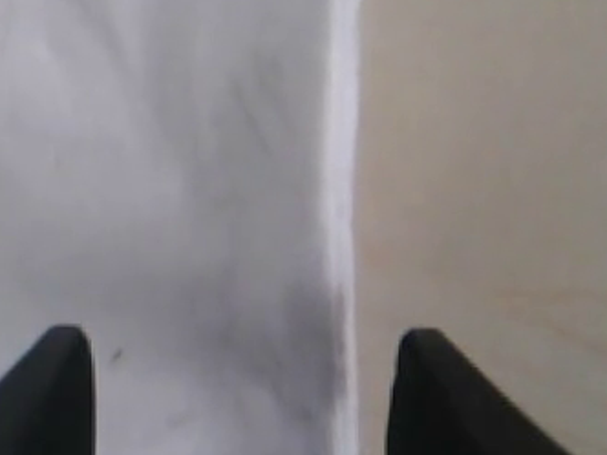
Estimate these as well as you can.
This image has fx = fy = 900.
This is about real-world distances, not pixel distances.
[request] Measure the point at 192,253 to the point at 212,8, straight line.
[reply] approximately 4.0cm
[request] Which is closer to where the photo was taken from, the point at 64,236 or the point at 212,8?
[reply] the point at 212,8
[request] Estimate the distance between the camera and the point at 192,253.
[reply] approximately 13.7cm
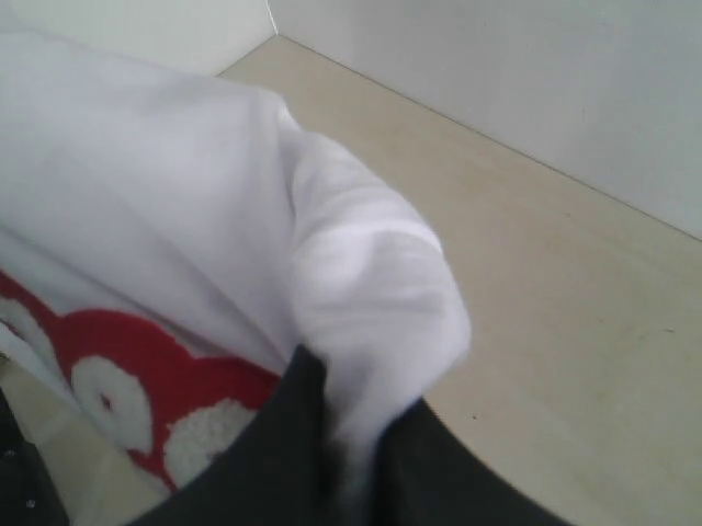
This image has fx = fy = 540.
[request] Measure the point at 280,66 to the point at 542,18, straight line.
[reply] approximately 54.8cm
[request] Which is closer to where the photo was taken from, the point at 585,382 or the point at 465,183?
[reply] the point at 585,382
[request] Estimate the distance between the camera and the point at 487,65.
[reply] approximately 65.3cm
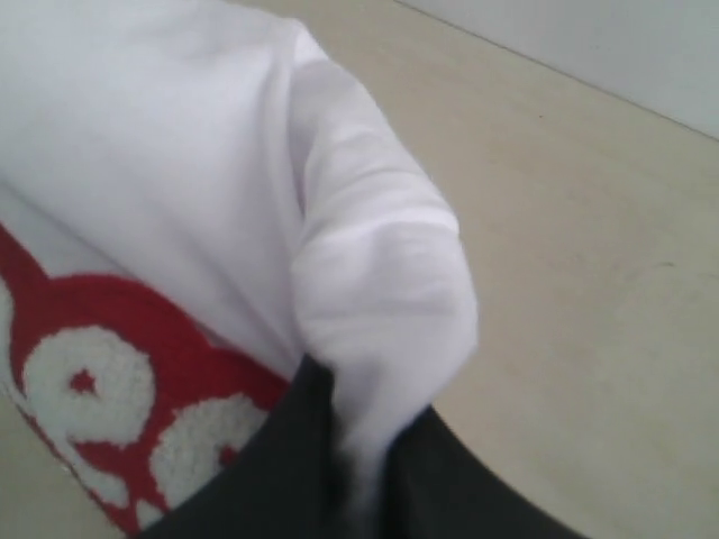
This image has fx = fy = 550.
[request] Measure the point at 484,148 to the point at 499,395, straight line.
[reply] approximately 22.6cm
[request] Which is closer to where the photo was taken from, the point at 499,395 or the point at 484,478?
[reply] the point at 484,478
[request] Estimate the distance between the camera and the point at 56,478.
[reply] approximately 47.9cm
